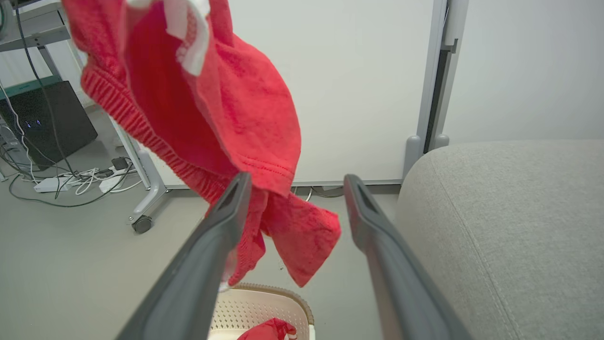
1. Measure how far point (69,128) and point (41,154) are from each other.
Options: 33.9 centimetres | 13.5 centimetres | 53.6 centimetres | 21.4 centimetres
33.9 centimetres
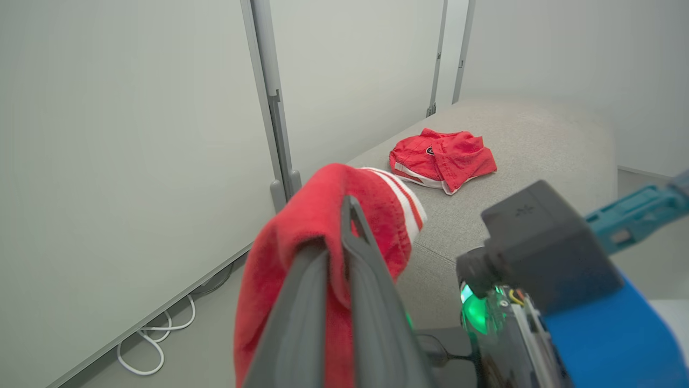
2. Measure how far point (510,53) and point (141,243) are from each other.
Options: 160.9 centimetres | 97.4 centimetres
160.9 centimetres
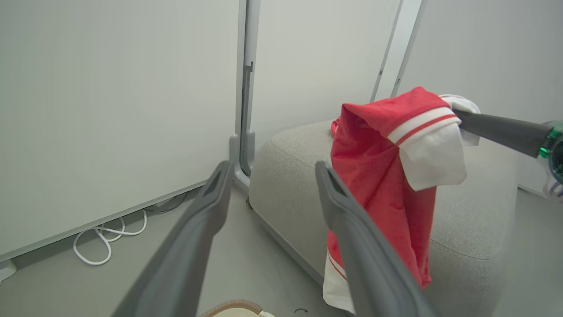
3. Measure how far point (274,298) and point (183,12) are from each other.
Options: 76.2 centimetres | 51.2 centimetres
76.2 centimetres
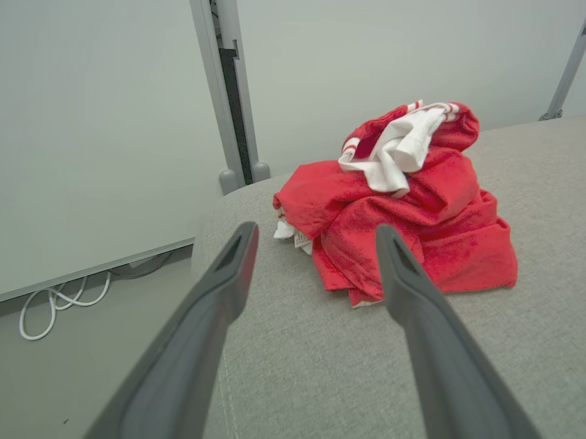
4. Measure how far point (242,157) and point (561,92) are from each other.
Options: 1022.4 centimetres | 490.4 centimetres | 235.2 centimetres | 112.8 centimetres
112.8 centimetres
